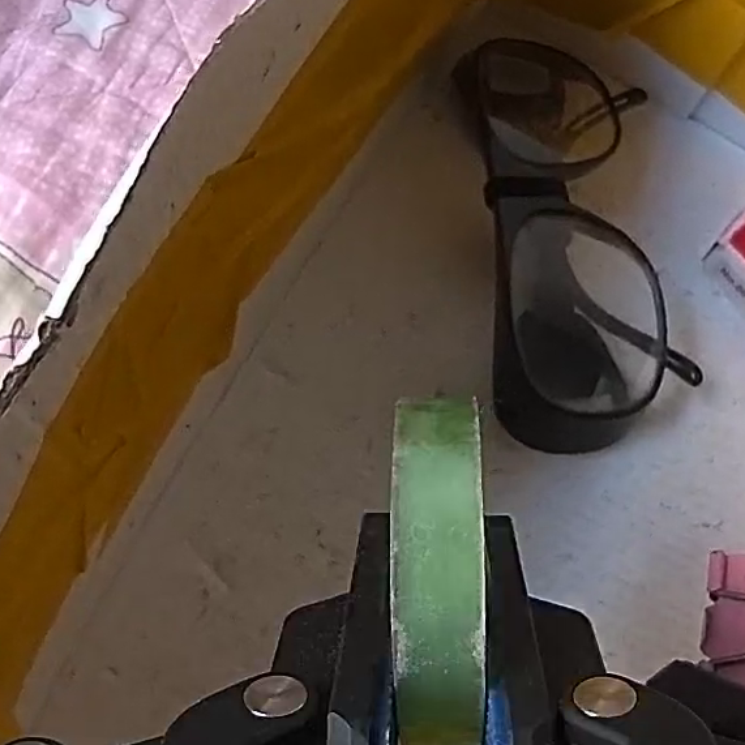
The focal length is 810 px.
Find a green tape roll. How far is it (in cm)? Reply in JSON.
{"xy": [436, 482], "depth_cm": 9.0}
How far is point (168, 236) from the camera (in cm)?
13.8
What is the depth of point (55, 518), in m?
0.14
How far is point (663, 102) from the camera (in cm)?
28.9
